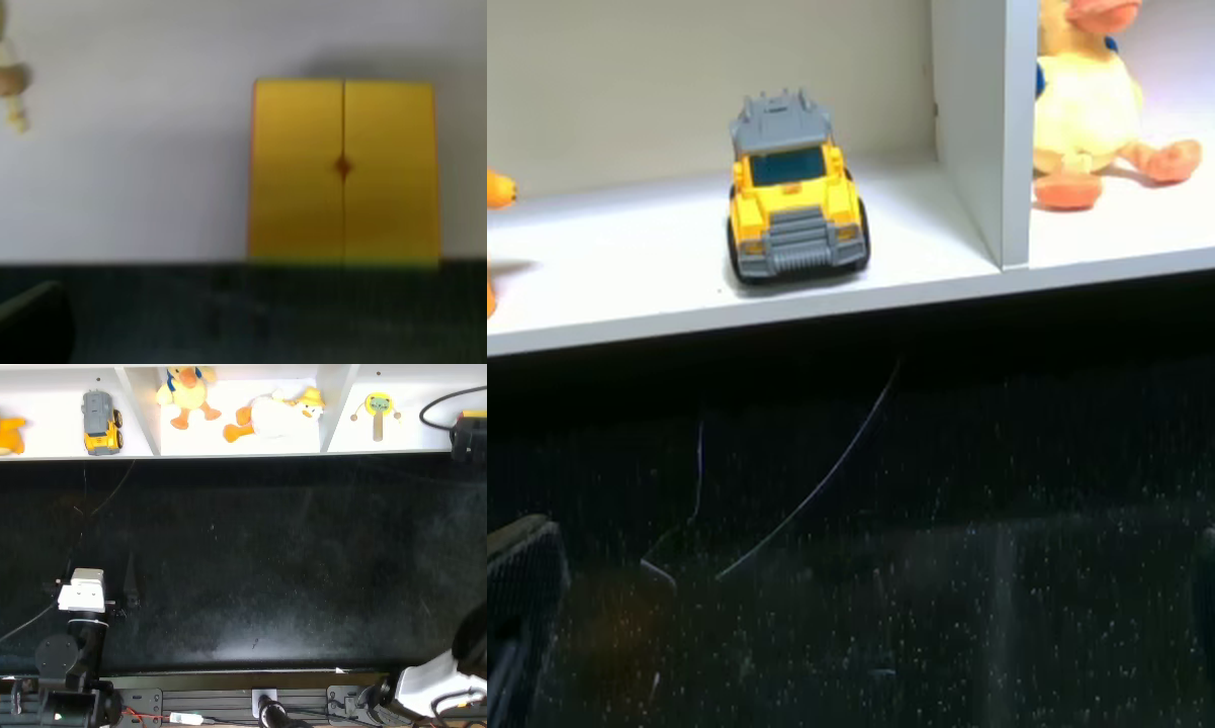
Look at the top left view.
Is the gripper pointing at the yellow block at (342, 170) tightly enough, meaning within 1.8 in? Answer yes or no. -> Yes.
